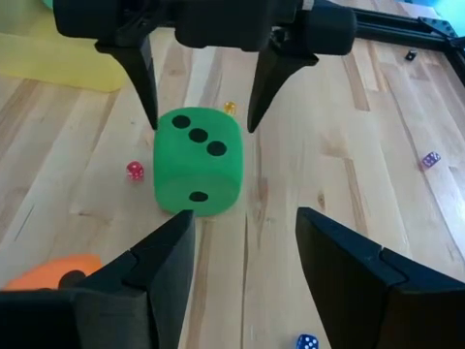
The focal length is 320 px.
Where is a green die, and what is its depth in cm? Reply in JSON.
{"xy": [199, 143], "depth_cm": 26.6}
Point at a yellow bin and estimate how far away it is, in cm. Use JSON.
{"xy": [7, 25], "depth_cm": 42.9}
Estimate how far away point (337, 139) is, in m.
0.410
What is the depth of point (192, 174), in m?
0.258
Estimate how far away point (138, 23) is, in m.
0.190
